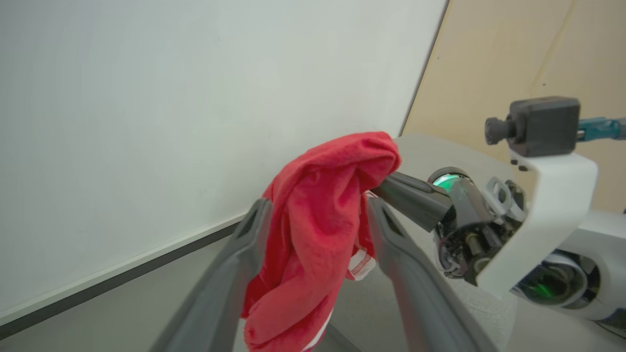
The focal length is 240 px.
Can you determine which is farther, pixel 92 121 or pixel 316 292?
pixel 92 121

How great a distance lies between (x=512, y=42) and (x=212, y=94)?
155.4 cm

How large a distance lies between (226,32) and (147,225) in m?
0.510

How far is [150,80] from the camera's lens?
46.8cm

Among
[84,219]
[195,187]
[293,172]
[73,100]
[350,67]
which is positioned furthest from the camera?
[350,67]

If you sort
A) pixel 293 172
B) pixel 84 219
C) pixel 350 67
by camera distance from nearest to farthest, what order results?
1. pixel 293 172
2. pixel 84 219
3. pixel 350 67

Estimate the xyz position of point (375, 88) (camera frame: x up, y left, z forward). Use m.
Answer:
(0.495, -0.310, 1.189)

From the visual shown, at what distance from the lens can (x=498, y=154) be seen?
1.327 meters

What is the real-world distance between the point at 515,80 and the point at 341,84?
1053 mm

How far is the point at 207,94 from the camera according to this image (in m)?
0.571

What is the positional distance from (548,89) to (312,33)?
1.321 meters

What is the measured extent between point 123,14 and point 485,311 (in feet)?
2.598

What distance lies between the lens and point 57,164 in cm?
40.9

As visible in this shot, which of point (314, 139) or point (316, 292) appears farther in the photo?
point (314, 139)

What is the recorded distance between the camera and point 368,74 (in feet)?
3.544

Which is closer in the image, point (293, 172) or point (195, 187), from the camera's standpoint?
point (293, 172)

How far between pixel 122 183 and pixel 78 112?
164 millimetres

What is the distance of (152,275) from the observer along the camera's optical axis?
66.6 centimetres

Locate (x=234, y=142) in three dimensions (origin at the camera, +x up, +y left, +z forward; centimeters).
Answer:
(13.1, 23.0, 69.3)

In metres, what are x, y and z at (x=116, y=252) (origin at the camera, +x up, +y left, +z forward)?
(-0.160, 0.479, 0.559)

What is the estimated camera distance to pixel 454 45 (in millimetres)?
1387

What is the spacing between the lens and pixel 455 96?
145.9 centimetres

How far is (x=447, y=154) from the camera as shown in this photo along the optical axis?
877 millimetres
